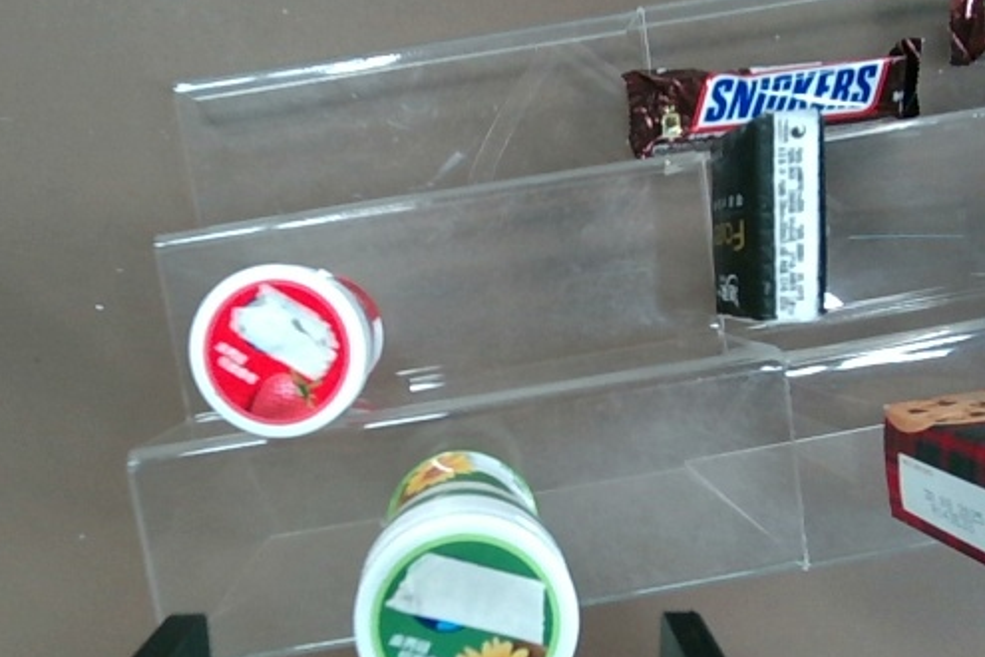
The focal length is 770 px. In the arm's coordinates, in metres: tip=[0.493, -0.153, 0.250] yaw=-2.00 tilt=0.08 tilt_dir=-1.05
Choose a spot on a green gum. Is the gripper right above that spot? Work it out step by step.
Green gum: pixel (468, 608)
Going straight down, the gripper lands at: (441, 575)
Gap right in the picture ≈ 0.006 m
Gap up in the picture ≈ -0.008 m
Picture right, in the arm's axes = (cos(yaw), sin(yaw)) = (cos(-2.00), sin(-2.00)) = (-0.416, -0.909)
Picture up, in the arm's axes = (-sin(yaw), cos(yaw)) = (0.909, -0.416)
Move = gap right × picture right + gap up × picture up = 0.006 × (-0.416, -0.909) + (-0.008) × (0.909, -0.416) = (-0.010, -0.002) m
New position = tip + move = (0.493, -0.153) + (-0.010, -0.002) = (0.483, -0.155) m
Length of the move = √((-0.010)² + (-0.002)²) = 0.010 m
Lined up (within 0.02 m)? 0.010 < 0.02, so yes
